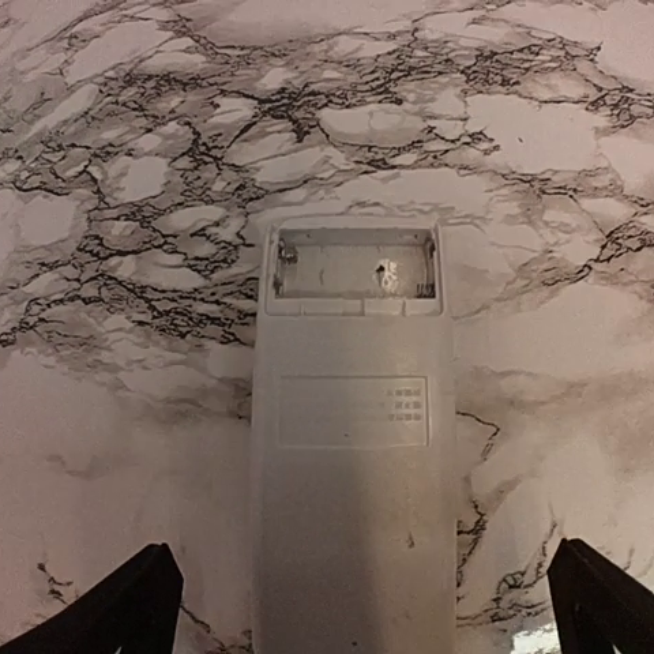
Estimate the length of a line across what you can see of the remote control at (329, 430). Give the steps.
Real size: about 5.2 cm
Opposite edges: (252, 430), (455, 430)
Size in the image = 455 - 252 = 203 px
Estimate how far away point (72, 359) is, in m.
0.137
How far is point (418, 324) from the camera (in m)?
0.121
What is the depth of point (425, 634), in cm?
10.0
